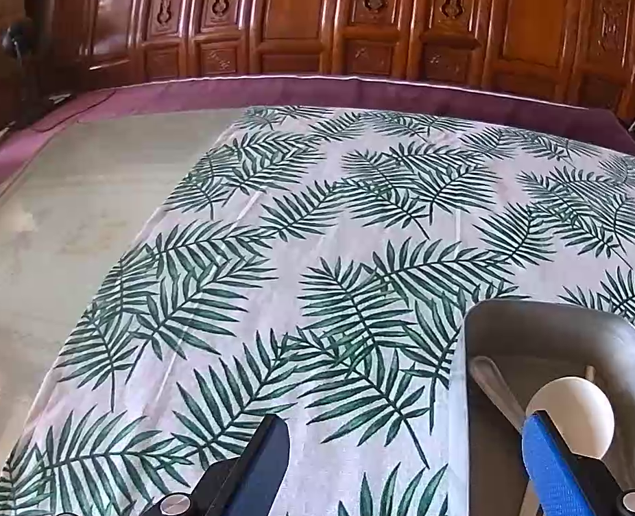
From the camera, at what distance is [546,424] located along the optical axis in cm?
9.3

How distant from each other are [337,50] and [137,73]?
0.712m

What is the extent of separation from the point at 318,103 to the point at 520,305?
83.4cm

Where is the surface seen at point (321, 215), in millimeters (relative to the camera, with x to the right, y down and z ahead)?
(4, -39, 394)

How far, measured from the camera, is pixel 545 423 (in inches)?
3.66

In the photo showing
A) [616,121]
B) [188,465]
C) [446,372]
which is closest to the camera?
[188,465]

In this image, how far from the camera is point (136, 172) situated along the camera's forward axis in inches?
19.67

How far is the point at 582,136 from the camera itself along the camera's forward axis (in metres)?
0.861

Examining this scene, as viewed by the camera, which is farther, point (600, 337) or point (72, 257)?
point (72, 257)

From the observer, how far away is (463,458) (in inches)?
6.19

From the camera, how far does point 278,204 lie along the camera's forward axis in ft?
1.356

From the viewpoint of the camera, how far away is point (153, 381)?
0.261m

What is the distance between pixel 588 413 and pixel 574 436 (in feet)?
0.053

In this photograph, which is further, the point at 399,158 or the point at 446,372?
the point at 399,158

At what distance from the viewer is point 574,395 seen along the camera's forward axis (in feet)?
0.656

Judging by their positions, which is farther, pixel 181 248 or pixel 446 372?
pixel 181 248

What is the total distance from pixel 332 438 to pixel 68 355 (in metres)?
0.216

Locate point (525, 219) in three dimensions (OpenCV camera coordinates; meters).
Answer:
(0.204, -0.043, 0.382)

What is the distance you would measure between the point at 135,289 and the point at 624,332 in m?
0.365

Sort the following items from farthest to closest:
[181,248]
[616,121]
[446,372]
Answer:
[616,121] → [181,248] → [446,372]

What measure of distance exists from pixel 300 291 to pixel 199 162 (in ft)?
0.880

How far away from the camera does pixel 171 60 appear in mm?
1262

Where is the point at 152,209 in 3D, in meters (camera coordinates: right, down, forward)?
(-0.178, -0.054, 0.426)
